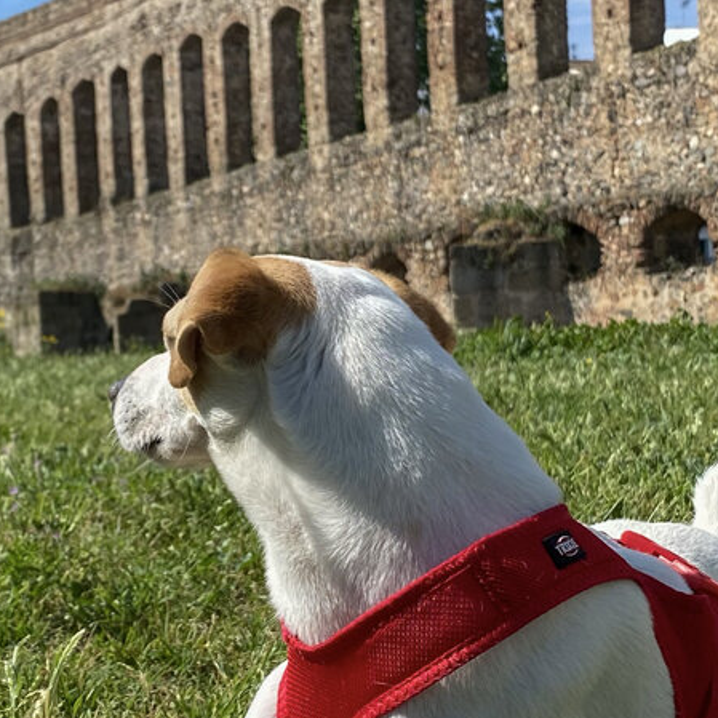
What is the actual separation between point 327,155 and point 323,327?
20598mm

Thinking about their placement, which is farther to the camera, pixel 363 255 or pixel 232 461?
pixel 363 255

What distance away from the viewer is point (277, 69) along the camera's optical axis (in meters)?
23.8

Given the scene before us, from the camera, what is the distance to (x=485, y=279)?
1609 centimetres

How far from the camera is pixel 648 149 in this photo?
1775 centimetres

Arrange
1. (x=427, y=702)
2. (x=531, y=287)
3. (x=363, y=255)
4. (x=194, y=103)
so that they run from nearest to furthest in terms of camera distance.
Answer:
(x=427, y=702) < (x=531, y=287) < (x=363, y=255) < (x=194, y=103)

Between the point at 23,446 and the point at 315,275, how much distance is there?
14.3ft

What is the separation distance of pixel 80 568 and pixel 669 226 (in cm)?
1526

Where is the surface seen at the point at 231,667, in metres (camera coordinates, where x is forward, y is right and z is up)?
(3.13, -0.30, -0.72)

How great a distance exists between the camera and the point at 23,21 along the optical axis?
30.5 meters

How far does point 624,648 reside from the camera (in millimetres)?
2046

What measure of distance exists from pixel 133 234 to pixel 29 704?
24734 millimetres

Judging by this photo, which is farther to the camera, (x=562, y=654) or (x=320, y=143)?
(x=320, y=143)

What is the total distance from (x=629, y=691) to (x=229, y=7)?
23676 millimetres

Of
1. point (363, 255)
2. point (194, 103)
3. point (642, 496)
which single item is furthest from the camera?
point (194, 103)

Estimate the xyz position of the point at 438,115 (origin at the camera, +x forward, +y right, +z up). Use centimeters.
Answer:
(2047, 116, 360)

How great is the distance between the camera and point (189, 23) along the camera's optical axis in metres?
25.6

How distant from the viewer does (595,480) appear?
15.1ft

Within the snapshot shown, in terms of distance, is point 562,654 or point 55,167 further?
point 55,167

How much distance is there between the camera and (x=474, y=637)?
1.85 m

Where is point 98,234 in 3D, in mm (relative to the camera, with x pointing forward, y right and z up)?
(28076, -5426, 2590)

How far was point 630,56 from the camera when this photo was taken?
1794 centimetres

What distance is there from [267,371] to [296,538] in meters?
0.25
